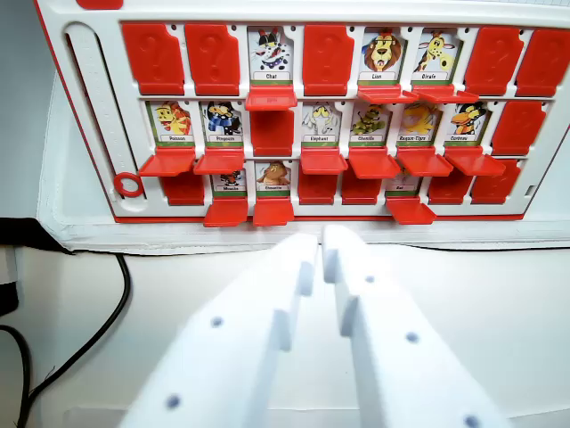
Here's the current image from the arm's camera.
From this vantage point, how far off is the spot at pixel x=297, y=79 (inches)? The spot at pixel x=297, y=79 sits about 7.1 inches away.
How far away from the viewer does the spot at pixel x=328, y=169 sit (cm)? I'd say 18.1 centimeters.
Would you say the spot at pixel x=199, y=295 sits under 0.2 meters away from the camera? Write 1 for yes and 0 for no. 0
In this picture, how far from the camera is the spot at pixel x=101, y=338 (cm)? The depth is 23.3 centimeters.
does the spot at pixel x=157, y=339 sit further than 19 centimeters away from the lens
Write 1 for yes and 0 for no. 1
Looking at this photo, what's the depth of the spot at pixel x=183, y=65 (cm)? 17.5 centimeters, roughly.
